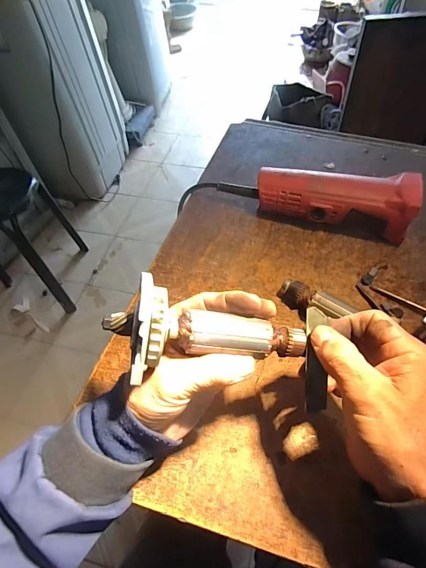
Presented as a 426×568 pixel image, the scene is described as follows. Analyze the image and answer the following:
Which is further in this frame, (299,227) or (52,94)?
(52,94)

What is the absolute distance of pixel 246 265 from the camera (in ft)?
1.420

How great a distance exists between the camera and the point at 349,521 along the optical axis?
0.835 ft

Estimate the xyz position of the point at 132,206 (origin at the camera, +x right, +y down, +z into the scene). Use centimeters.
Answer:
(-40.6, -37.9, 185.3)

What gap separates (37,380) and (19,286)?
0.409 meters

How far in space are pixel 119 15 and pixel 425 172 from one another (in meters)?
1.977

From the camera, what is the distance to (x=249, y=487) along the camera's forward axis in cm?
27.8

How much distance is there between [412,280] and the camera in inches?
16.15

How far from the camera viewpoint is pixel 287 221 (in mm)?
480

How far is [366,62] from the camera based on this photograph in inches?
48.34

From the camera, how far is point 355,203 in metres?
0.425

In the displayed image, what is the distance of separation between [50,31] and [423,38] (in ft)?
4.261

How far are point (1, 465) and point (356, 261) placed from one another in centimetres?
42.4

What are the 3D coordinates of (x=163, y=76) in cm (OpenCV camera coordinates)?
(-30.5, -130.1, 242.8)

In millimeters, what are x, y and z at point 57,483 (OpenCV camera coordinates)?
(-109, 142, 229)

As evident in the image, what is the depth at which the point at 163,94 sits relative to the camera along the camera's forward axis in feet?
8.058

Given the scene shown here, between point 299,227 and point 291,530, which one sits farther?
point 299,227

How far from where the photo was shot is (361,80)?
1.256 meters

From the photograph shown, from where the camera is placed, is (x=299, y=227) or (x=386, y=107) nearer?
(x=299, y=227)

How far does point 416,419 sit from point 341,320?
0.084 meters

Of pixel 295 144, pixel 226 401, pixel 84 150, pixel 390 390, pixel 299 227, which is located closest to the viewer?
pixel 390 390

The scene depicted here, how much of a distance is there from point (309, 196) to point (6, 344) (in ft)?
4.264

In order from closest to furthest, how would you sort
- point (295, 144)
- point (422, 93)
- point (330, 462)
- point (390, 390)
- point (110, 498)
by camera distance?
point (390, 390) → point (110, 498) → point (330, 462) → point (295, 144) → point (422, 93)
